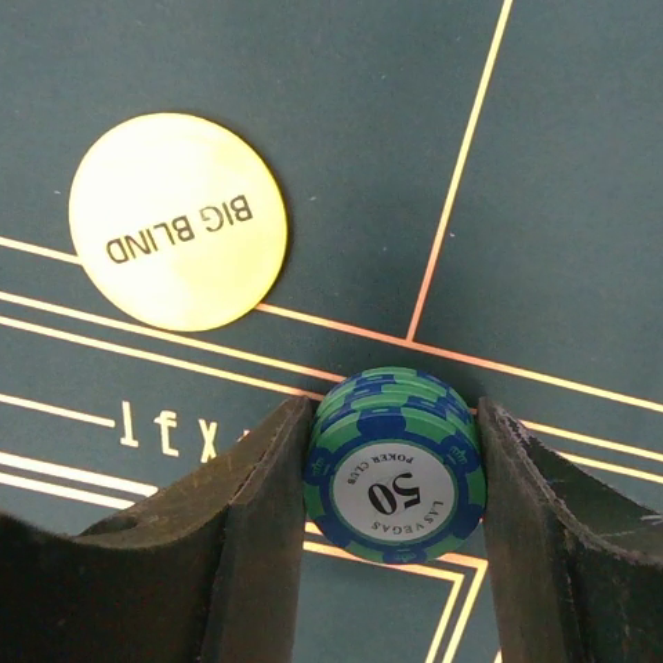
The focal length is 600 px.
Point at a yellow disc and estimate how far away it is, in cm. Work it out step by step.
Position in the image: (176, 203)
Edges: (69, 222), (286, 222)
Size in pixels = 286 − 69 = 217 px
Physical size ≈ 4.9 cm
Distance = focal length × physical size ÷ size in pixels = 600 × 4.9 ÷ 217 = 13.5 cm
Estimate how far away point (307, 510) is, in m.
0.13
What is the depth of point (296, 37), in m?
0.13
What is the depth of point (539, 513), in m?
0.08
